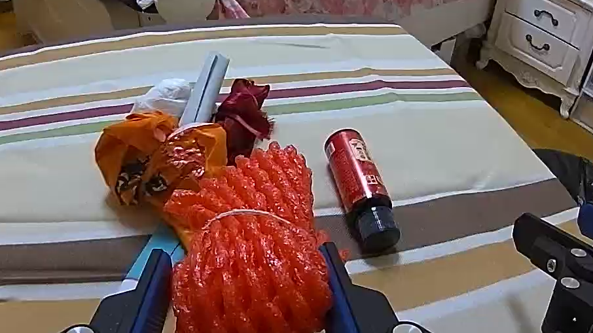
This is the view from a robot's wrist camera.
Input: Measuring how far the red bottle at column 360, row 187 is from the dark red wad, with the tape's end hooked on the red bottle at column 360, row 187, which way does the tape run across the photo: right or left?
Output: Left
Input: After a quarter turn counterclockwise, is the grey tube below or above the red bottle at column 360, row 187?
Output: Below
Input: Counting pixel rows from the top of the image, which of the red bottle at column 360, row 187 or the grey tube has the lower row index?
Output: The grey tube
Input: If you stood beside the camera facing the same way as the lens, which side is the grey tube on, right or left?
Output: Left
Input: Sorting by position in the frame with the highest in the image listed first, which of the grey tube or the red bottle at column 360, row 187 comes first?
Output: The grey tube
